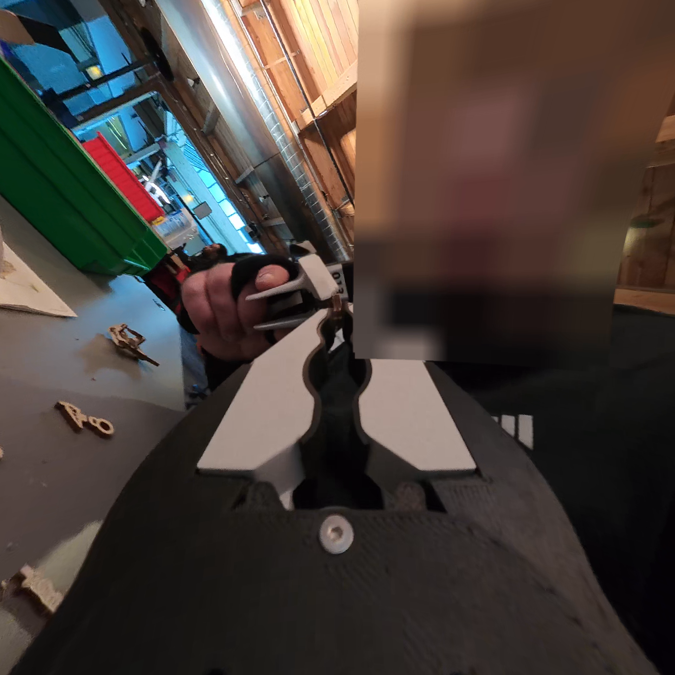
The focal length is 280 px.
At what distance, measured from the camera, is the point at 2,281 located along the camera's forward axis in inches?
8.19

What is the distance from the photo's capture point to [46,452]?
143mm

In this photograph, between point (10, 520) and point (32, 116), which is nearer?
point (10, 520)

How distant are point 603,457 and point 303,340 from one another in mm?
231

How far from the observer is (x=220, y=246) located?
4706 millimetres

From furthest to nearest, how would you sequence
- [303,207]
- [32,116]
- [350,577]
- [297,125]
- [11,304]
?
[303,207]
[297,125]
[32,116]
[11,304]
[350,577]

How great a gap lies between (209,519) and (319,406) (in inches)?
1.36

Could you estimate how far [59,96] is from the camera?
2.553 m

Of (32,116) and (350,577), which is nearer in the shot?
(350,577)

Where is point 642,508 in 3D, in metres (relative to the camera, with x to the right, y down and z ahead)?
(0.190, 0.107, 0.177)

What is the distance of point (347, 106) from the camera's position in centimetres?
344.5

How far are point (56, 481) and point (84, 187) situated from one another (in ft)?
1.272

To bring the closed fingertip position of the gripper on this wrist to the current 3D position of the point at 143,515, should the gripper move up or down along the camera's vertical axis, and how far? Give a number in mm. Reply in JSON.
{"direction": "down", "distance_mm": 50}

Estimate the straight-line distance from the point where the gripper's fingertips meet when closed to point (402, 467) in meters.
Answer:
0.099

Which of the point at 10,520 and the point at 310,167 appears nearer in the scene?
the point at 10,520

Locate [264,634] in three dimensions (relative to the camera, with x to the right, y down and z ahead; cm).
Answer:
(-1.0, 4.1, 3.9)

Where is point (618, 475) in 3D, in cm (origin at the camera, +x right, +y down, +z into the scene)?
(18.7, 9.2, 18.8)

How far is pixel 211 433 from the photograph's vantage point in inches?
2.80

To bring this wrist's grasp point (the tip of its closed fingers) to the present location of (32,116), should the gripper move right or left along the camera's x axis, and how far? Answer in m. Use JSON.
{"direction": "left", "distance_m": 0.355}

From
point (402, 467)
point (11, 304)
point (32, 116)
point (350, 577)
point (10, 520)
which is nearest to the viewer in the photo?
point (350, 577)

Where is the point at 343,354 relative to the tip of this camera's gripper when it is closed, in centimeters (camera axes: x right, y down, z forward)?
(0.8, 3.8, 22.5)

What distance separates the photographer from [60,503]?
0.130 m

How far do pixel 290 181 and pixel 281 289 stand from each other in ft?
15.590

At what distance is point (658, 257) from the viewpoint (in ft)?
7.227

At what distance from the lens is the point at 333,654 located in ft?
0.123

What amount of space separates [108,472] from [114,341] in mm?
190

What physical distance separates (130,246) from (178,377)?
191 mm
